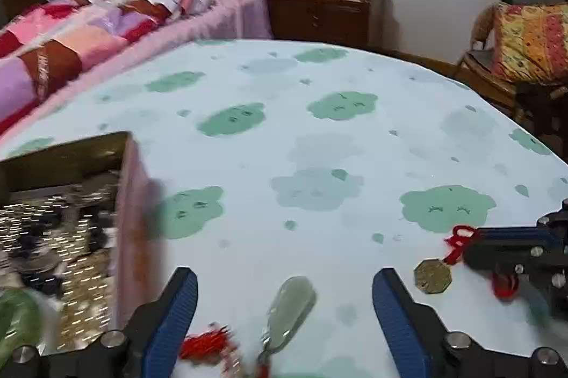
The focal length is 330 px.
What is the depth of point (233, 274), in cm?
18.5
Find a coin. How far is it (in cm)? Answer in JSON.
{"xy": [433, 276], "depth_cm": 17.2}
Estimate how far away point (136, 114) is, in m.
0.316
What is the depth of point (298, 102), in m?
0.315
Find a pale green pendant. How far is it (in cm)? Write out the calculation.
Position in the image: (293, 303)
Endpoints: (270, 305), (300, 324)
Size in the image = sqrt((300 - 270)^2 + (324 - 305)^2) = 36 px
Real size ≈ 1.8 cm
Depth = focal length * real size / size in the image = 330 * 1.8 / 36 = 16.5 cm
